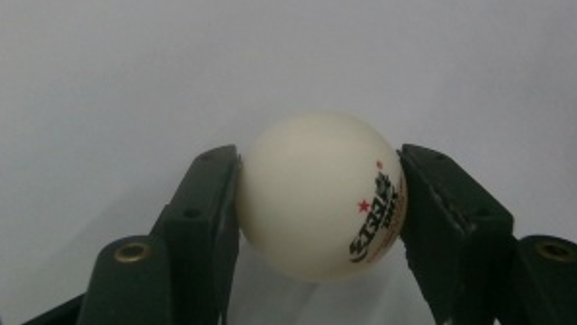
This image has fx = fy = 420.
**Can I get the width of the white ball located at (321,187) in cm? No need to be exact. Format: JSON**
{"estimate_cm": 3}

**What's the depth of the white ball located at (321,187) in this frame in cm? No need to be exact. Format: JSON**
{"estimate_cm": 7}

